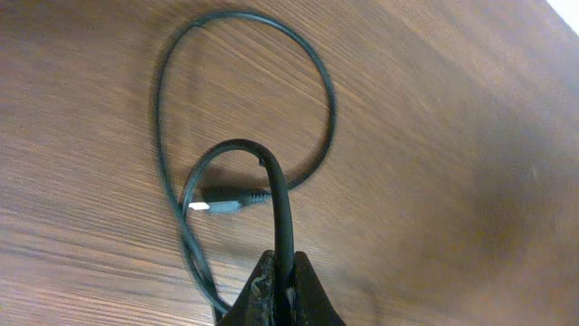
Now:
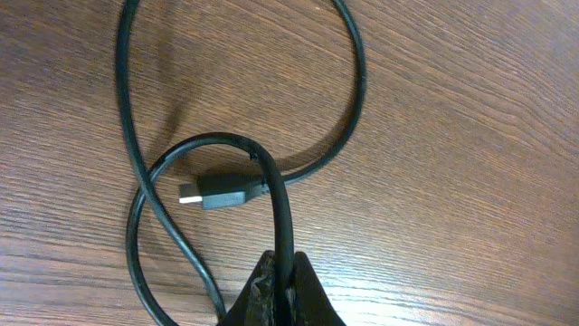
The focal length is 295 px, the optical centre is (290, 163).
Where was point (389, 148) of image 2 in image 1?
[353, 173]
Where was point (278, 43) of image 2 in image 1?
[275, 90]
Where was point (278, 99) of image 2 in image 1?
[273, 131]
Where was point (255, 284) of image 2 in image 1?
on the gripper
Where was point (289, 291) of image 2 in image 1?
on the gripper
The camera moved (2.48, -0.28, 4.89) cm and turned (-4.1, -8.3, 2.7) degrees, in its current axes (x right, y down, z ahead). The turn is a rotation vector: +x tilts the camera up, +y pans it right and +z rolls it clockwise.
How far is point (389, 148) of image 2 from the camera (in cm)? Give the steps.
Match in image 1: (353, 173)
Lens distortion: small
With the camera's turn undone = (353, 173) rotated by (4.1, 8.3, -2.7) degrees = (399, 148)
Disparity in x = 399 − 389 = 10 px
Pixels from centre = 399 − 290 = 109 px
Depth = (focal length × move right − pixels from centre × move ahead) / disparity = (295 × 2.48 − 109 × 4.89) / 10 = (731.6 − 533.01) / 10 = 198.59 / 10 = 19.9 cm
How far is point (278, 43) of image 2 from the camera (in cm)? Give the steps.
Match in image 1: (275, 90)
Lens distortion: small
With the camera's turn undone = (275, 90) rotated by (4.1, 8.3, -2.7) degrees = (314, 67)
Disparity in x = 314 − 278 = 36 px
Pixels from centre = 314 − 290 = 24 px
Depth = (focal length × move right − pixels from centre × move ahead) / disparity = (295 × 2.48 − 24 × 4.89) / 36 = (731.6 − 117.36) / 36 = 614.24 / 36 = 17.1 cm
